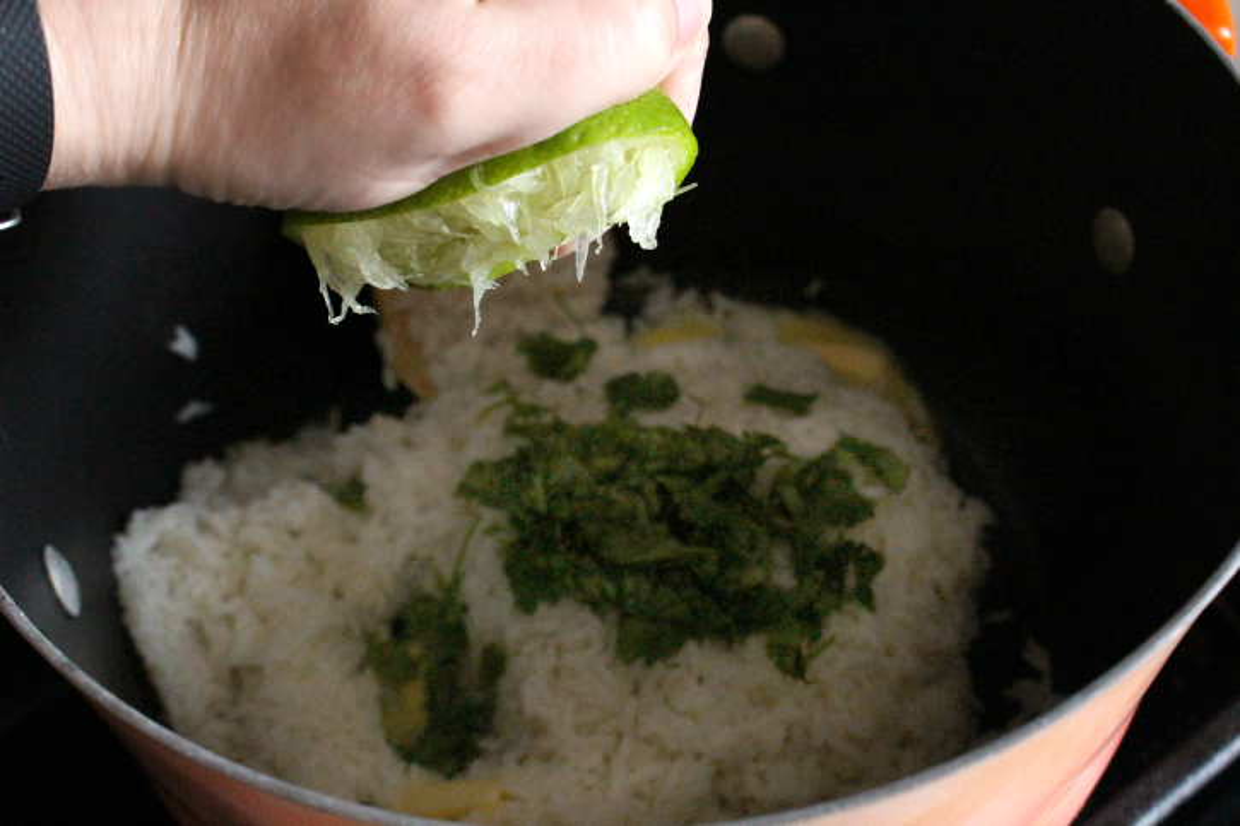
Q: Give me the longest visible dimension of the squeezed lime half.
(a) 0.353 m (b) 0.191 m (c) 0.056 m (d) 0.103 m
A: c
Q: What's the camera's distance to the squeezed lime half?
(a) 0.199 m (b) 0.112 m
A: a
